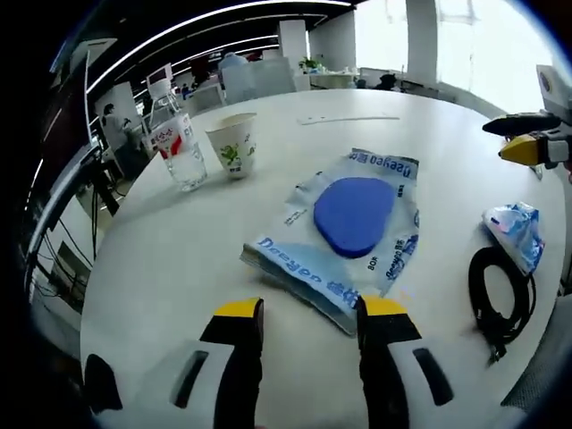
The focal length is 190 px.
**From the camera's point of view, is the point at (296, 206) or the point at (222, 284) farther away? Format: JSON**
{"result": "point at (296, 206)"}

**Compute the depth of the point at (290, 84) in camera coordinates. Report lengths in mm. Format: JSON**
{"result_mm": 988}

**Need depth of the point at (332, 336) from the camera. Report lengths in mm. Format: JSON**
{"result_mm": 113}

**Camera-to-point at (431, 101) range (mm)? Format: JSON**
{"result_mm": 787}

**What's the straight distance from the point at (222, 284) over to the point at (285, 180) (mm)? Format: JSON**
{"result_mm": 152}

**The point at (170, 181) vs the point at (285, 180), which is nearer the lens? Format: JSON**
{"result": "point at (285, 180)"}

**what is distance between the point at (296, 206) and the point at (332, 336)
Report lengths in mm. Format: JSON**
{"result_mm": 132}

